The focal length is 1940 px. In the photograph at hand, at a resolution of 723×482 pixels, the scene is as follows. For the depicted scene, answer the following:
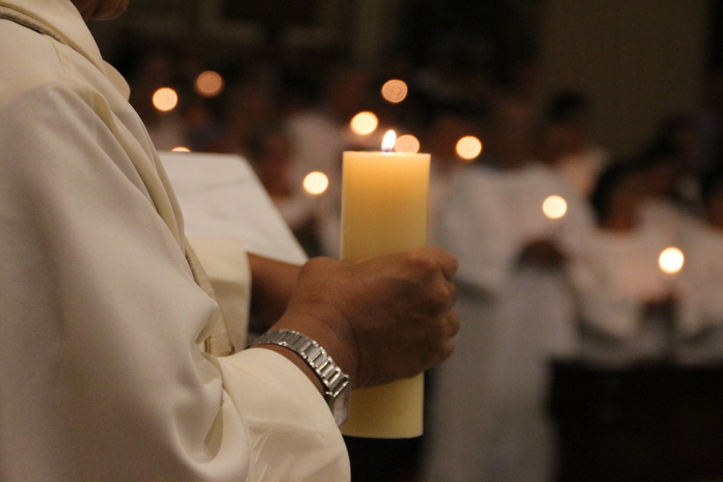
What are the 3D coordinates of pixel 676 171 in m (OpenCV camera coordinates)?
(1.75, -0.39, 10.81)

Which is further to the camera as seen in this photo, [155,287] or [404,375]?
[404,375]

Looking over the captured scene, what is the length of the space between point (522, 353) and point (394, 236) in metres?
6.91

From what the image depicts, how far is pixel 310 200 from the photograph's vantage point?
824cm

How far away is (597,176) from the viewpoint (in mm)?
9930

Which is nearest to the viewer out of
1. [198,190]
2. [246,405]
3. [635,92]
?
[246,405]

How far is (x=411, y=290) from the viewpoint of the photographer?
1.80m

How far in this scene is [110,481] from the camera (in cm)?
136

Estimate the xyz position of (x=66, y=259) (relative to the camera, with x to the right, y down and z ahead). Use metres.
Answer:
(-0.20, 0.01, 1.31)

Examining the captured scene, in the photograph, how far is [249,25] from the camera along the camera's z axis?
14.2m

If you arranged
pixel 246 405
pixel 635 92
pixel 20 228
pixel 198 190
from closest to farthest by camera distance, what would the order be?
pixel 20 228
pixel 246 405
pixel 198 190
pixel 635 92

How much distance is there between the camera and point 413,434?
192 cm

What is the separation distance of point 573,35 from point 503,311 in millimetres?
7514

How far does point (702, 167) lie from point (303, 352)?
37.4 feet

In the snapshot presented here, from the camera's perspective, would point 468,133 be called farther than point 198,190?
Yes

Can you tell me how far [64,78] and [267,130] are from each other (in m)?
7.37

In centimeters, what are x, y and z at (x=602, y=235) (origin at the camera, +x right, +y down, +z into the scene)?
(117, -2, 945)

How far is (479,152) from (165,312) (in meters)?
7.91

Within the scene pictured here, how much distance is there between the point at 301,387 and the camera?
1646 mm

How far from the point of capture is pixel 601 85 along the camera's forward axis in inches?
640

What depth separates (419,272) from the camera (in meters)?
1.80

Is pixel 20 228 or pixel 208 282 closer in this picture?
pixel 20 228

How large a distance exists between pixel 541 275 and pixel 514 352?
38cm
